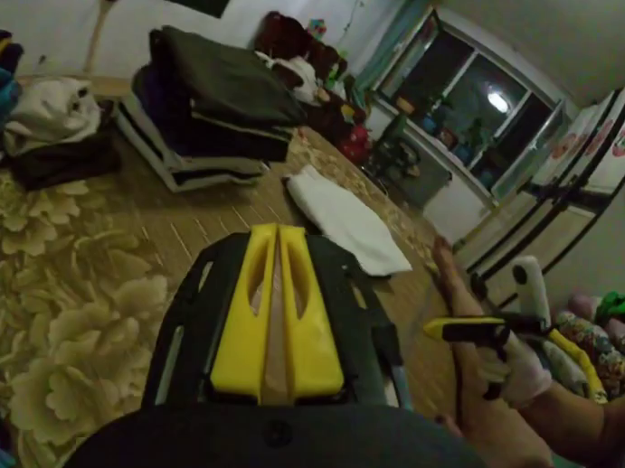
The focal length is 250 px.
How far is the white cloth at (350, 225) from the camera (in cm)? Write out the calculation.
True span ≈ 43.7 cm
Edge pixels: (295, 175), (402, 271)
Apparent span = √((402 - 295)² + (271 - 175)²) = 144 px
Depth = focal length × true span / apparent span = 250 × 43.7 / 144 = 75.9 cm
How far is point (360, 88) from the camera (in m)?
3.314
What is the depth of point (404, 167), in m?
2.622
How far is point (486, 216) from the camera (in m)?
2.884
